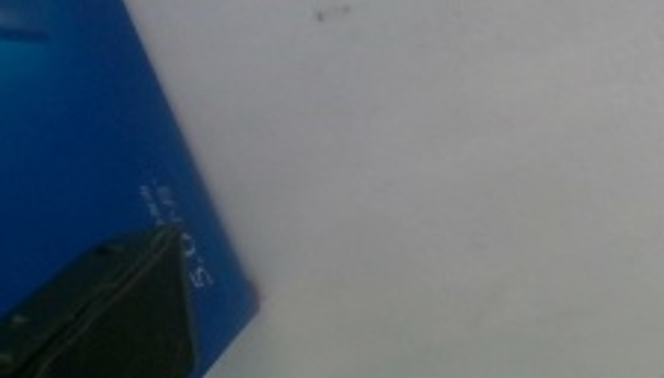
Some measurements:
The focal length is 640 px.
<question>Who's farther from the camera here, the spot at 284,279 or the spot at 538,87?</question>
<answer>I'd go with the spot at 284,279.</answer>
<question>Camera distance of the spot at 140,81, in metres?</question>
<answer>Roughly 0.198 m from the viewpoint.</answer>
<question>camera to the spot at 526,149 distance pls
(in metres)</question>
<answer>Roughly 0.192 m from the viewpoint.</answer>
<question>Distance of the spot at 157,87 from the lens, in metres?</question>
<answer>Around 0.206 m.</answer>
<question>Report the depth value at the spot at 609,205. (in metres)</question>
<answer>Its depth is about 0.190 m.</answer>
